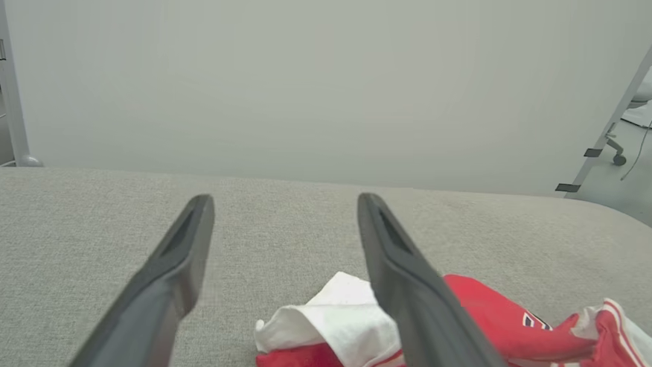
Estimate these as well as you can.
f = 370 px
### Could you figure out which of the surface at <17, 242> and the garment @ <526, 341> is farther away?
That would be the surface at <17, 242>.

### Could you figure out which of the surface at <435, 62> and the surface at <628, 191> is farther away?
That would be the surface at <628, 191>.

### Could you figure out which of the surface at <119, 227> and the surface at <324, 74> is farther away?
That would be the surface at <324, 74>.

### What's the distance to the surface at <627, 24> from the camera position (inches)?
29.6 in.

### Depth estimate for the surface at <494, 36>, please. (Unit: inches)
27.7 in, roughly.

### In three-dimensional space, how far apart are the surface at <119, 227> and the garment @ <526, 341> (inches)?
Close to 12.9 in.

